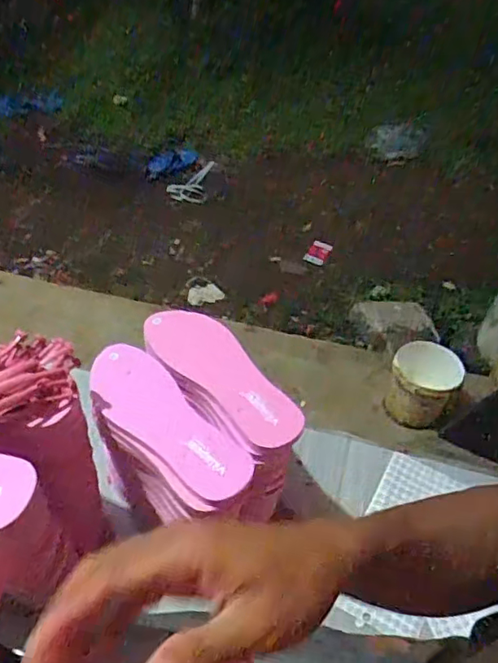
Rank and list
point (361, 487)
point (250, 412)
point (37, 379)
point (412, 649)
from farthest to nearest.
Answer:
1. point (361, 487)
2. point (250, 412)
3. point (37, 379)
4. point (412, 649)

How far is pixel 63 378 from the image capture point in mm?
564

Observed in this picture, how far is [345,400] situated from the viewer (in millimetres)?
1243

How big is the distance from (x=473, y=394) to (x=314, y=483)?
352 millimetres

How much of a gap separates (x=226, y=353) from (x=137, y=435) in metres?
0.152

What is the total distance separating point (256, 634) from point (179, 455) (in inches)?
15.25

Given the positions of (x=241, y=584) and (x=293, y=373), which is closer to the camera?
(x=241, y=584)

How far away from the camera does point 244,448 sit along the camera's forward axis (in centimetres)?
60.5

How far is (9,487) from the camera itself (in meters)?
0.493

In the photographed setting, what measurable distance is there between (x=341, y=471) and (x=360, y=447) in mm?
53

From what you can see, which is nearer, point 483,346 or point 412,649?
point 412,649

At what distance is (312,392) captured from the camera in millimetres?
1240

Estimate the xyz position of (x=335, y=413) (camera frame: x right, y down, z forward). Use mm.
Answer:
(193, 187, 1252)

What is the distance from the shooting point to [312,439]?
87.5cm

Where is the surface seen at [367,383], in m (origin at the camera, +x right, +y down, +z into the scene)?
(0.258, 0.115, 1.230)

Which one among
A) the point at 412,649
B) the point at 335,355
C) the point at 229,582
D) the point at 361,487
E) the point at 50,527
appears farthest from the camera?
the point at 335,355

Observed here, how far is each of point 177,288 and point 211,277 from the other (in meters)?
0.127

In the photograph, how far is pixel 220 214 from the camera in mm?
1328

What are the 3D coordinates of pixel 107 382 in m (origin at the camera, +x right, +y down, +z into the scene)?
(-0.167, 0.060, 0.647)

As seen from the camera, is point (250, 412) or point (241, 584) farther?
point (250, 412)

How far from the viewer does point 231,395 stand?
0.650 meters

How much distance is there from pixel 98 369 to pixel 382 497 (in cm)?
46.4

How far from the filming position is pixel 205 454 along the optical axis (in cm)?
59.5
